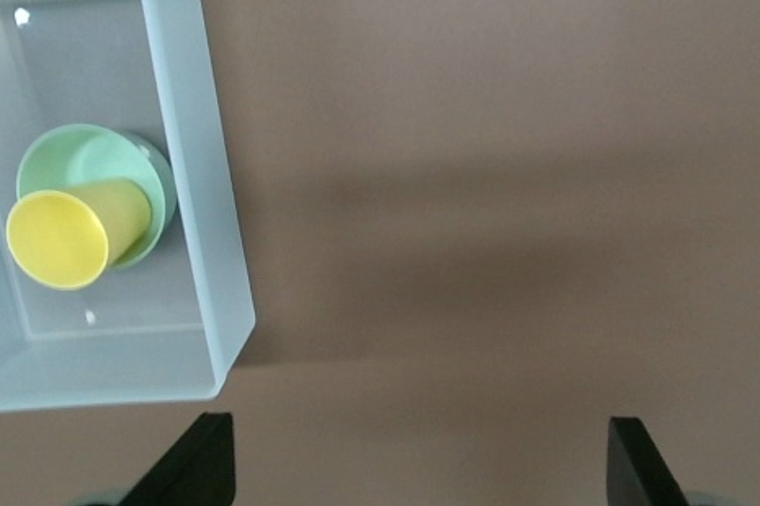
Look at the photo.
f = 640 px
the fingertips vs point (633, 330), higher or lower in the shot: lower
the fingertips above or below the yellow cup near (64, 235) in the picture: below
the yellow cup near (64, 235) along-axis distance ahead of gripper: 30.5 cm
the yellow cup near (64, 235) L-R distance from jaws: 28.8 cm left
